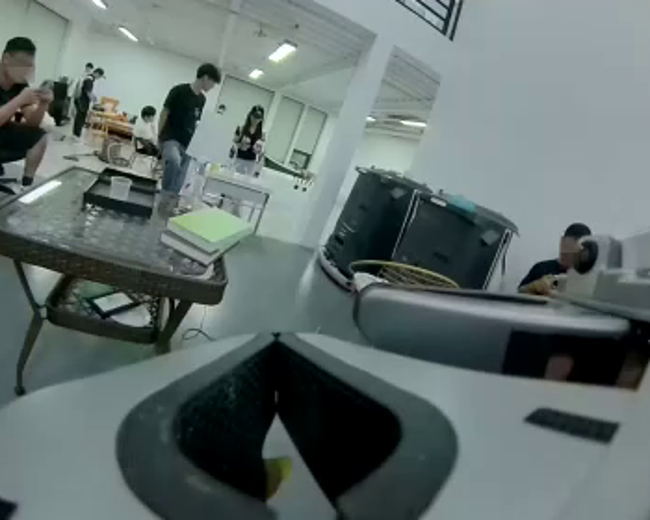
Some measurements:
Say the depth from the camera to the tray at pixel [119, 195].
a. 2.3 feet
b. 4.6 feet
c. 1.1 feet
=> a
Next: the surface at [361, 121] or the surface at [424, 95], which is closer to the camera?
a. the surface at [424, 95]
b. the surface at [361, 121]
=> b
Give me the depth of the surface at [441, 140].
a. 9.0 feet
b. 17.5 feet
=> a
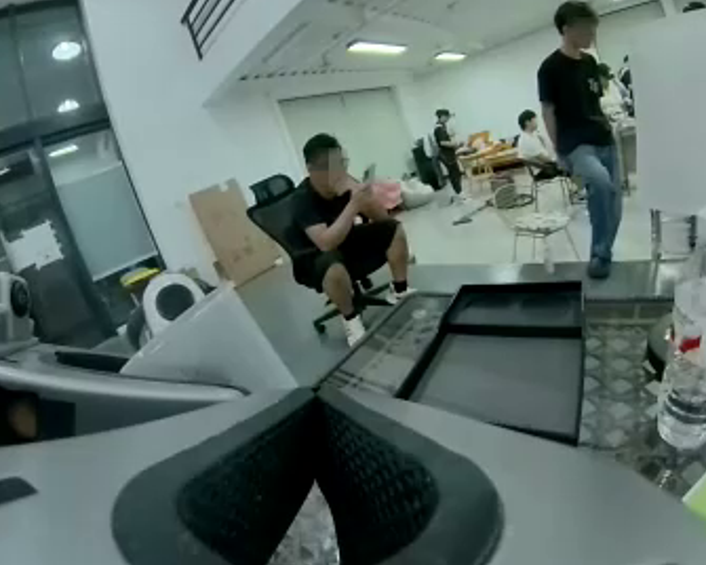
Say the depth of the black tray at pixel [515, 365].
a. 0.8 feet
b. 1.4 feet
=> b
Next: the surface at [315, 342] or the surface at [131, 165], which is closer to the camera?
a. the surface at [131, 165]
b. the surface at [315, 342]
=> b
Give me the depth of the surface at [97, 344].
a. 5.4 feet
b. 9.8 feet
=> b
